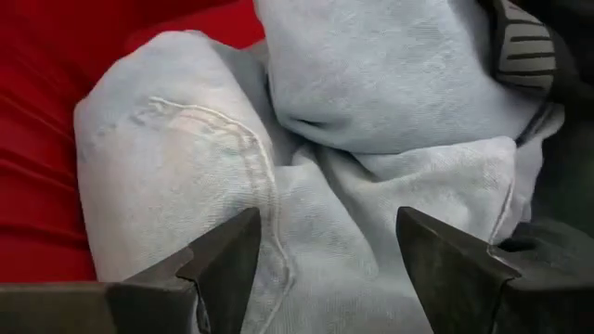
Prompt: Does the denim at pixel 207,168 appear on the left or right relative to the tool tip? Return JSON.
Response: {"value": "left"}

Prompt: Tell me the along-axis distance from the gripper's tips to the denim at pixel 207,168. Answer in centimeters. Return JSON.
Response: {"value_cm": 1.4}

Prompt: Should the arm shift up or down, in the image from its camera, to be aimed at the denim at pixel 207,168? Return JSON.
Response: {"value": "up"}

